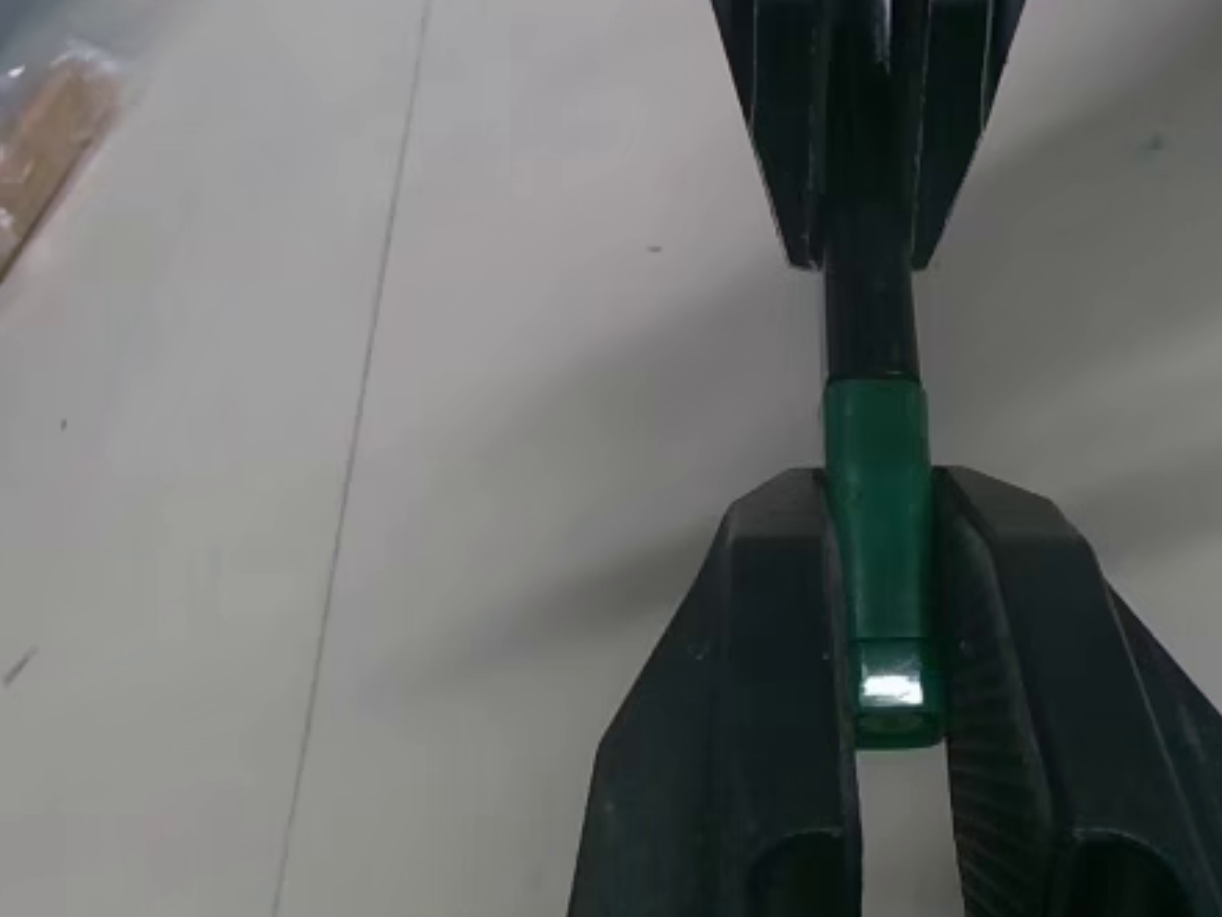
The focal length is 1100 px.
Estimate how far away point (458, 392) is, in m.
0.272
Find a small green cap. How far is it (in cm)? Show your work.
Pixel: (879, 475)
Edges: (874, 381), (889, 747)
Size in pixels = sqrt((889 - 874)^2 + (747 - 381)^2) = 366 px
Actual size ≈ 3.2 cm
Distance = focal length * actual size / size in pixels = 1100 * 3.2 / 366 = 9.6 cm
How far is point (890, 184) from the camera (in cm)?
11.3
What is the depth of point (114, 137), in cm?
49.9
